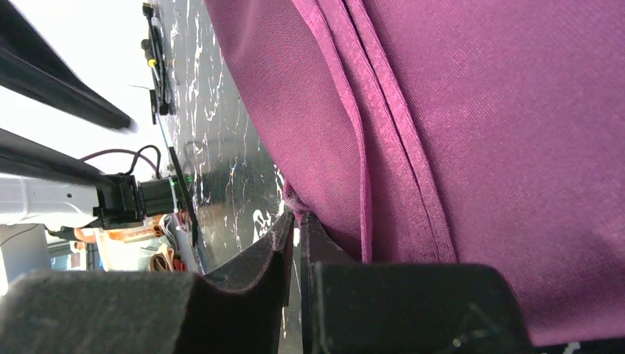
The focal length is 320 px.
does the gripper need to shift left to line up with the purple cloth at x=435, y=106
Reply YES or NO. -> NO
How far does the camera sit from the purple cloth at x=435, y=106? -> 82 millimetres
